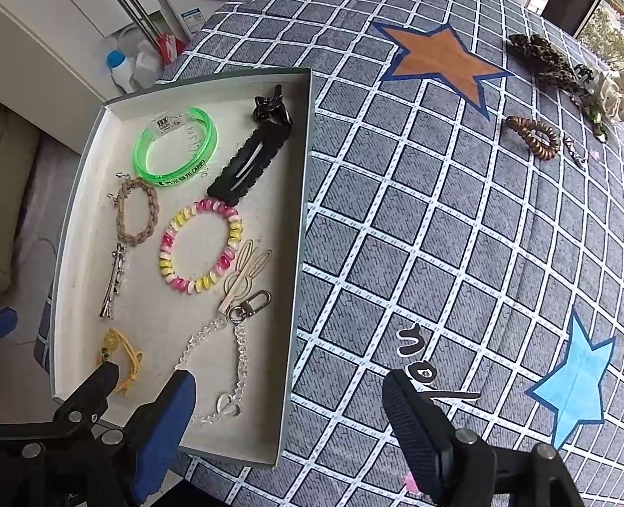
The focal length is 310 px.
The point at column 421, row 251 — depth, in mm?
approximately 215 millimetres
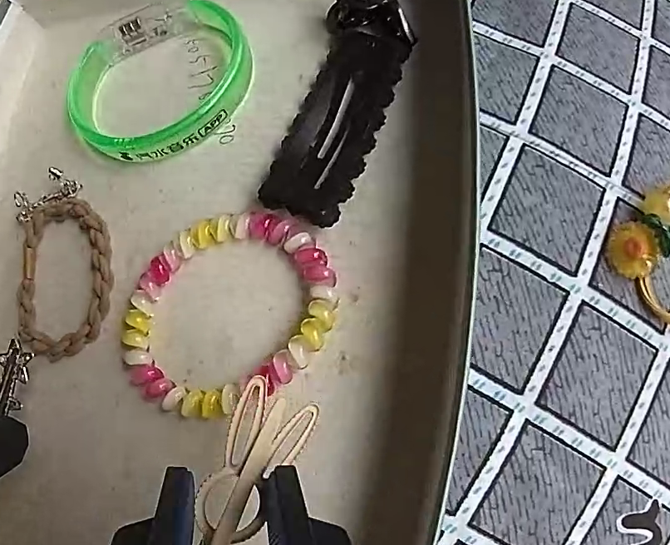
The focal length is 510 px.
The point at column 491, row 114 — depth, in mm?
approximately 179 millimetres
